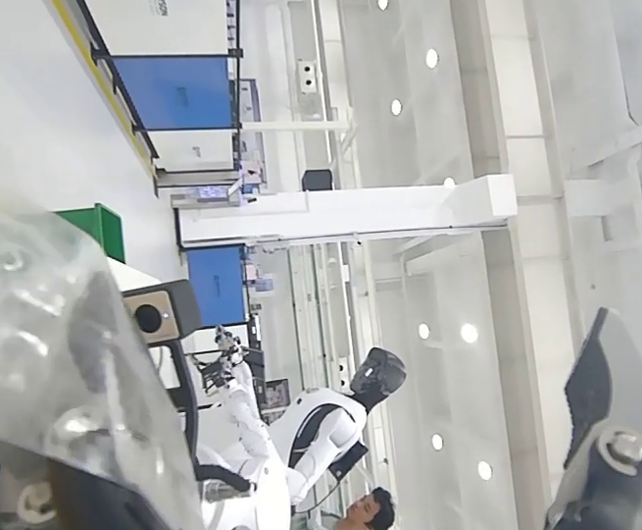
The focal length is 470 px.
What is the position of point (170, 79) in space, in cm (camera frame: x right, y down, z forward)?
(-125.2, -153.6, 400.9)

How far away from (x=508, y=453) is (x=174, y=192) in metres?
5.242

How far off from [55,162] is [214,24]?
1.490m

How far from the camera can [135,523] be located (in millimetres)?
75

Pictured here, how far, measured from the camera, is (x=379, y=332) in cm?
690.2

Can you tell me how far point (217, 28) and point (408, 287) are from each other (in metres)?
4.519

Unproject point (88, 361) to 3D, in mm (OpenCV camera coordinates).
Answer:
(-45, 19, 91)

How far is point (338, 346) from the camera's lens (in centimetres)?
687.7

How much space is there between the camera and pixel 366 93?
22.817 feet

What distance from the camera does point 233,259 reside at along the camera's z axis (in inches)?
260.75

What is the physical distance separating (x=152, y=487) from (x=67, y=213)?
204.2 centimetres

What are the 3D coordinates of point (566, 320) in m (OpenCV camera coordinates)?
(2.686, 0.607, 4.924)

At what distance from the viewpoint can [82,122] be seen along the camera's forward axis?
3314 millimetres

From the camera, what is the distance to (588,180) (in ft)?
14.800

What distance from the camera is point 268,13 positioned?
609.6 centimetres

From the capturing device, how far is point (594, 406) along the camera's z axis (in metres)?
0.090
